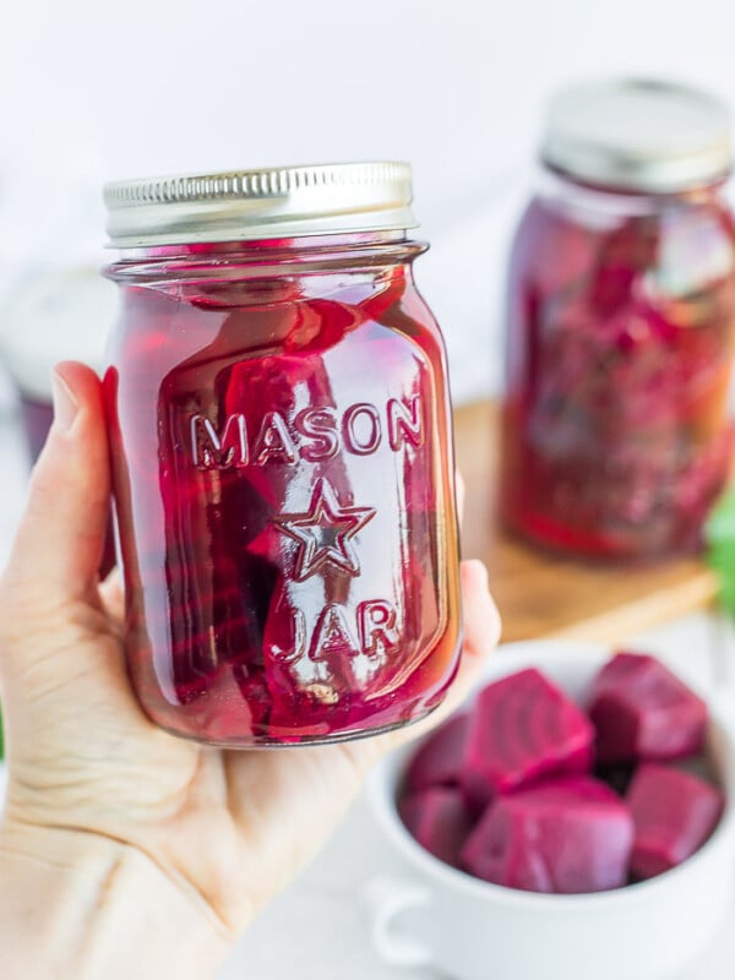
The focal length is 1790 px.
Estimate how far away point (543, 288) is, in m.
0.650
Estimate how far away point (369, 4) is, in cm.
71.7
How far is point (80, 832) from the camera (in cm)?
47.7
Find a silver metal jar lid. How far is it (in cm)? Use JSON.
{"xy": [259, 203], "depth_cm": 40.2}
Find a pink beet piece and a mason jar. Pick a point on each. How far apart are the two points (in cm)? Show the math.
Pink beet piece: at (554, 838), depth ≈ 49.6 cm
Mason jar: at (281, 457), depth ≈ 40.8 cm
Gap across the image ≈ 12.6 cm
Depth gap = 49.6 − 40.8 = 8.8 cm
Distance = √(gap across the image² + depth gap²) = √(12.6² + 8.8²) = 15.4 cm
